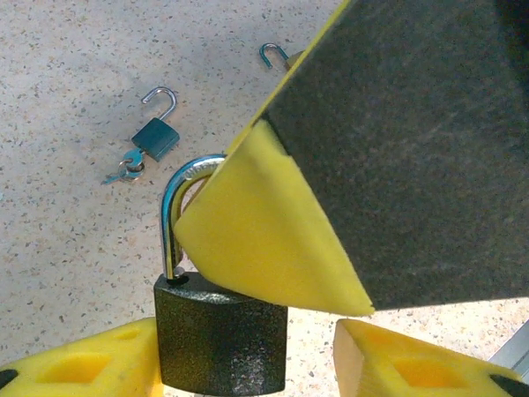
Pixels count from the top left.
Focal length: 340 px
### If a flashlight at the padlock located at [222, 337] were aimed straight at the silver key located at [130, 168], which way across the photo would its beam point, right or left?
left

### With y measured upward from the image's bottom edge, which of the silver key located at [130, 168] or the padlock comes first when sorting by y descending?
the silver key

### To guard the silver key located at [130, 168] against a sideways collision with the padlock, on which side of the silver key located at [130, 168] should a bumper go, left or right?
right

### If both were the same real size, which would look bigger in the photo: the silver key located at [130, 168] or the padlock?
the padlock

